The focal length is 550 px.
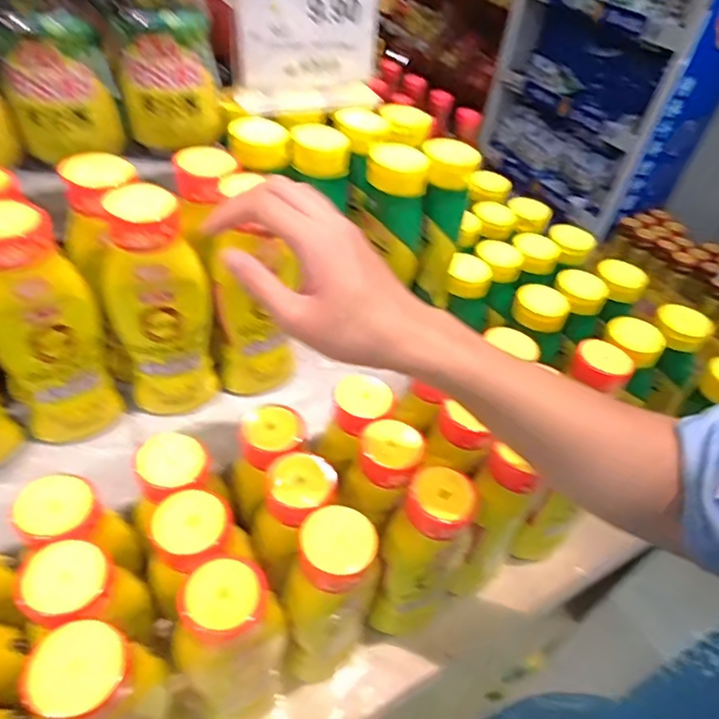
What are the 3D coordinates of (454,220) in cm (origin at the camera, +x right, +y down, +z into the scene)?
(9.9, -14.4, 56.9)

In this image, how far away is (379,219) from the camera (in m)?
0.533

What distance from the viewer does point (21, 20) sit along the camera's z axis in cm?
40.4

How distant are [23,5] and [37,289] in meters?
0.207

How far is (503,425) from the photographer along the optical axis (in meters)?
0.350

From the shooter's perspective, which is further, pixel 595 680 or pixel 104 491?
pixel 595 680

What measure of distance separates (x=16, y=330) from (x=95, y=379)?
0.267 ft

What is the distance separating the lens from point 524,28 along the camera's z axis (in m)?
1.780

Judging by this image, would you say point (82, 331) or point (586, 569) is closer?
point (82, 331)

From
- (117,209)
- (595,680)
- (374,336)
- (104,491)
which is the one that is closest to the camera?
(374,336)

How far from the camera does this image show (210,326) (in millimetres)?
501

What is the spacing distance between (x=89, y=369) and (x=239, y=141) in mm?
249

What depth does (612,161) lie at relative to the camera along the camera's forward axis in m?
1.681

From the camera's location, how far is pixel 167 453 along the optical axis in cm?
42.8

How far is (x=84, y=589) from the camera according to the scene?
35.8 centimetres

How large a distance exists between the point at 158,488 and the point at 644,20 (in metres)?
1.649

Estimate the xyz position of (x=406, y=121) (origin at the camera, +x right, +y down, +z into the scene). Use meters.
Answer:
(0.051, -0.260, 0.596)

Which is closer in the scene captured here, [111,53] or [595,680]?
[111,53]

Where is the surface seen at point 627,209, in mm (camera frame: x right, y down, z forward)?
(819, -459, 1670)

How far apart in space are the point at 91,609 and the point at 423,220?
43.1 cm

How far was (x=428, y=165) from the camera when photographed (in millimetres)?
513

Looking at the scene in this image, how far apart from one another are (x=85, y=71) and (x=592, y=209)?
5.352 feet

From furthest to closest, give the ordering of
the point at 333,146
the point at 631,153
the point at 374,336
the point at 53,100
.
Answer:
the point at 631,153 > the point at 333,146 > the point at 53,100 > the point at 374,336
